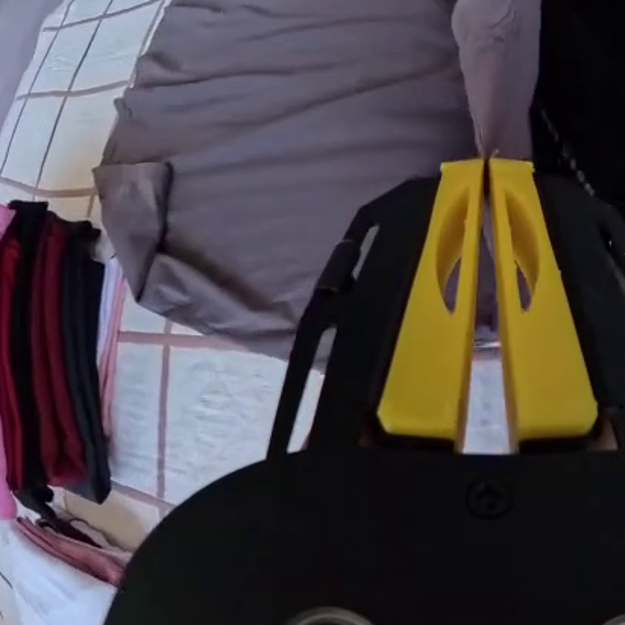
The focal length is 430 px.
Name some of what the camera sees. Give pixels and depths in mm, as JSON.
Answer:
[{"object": "brown short-sleeve shirt", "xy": [299, 81], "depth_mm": 476}, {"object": "quilted bed", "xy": [193, 414], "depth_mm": 486}]

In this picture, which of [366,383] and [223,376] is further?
[223,376]

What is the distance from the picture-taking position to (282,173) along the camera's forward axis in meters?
0.46

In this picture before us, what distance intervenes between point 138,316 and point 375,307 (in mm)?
515

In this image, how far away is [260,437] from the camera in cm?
44.7

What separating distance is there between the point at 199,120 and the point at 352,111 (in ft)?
0.76

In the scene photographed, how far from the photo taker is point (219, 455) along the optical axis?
0.47m

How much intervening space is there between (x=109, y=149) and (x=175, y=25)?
0.777 ft

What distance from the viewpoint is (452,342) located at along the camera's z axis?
76 millimetres

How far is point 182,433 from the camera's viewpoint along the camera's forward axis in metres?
0.49

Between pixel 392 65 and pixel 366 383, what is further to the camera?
pixel 392 65

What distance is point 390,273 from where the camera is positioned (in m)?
0.09

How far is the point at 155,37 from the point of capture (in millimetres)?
640

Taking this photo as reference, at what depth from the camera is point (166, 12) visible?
0.64 meters

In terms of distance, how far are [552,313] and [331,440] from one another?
4.6 centimetres

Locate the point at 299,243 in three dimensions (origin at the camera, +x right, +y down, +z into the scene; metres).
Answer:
(-0.014, -0.069, 0.438)

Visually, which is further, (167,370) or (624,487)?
(167,370)

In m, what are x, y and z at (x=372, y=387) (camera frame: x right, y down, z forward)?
(0.010, 0.013, 0.075)
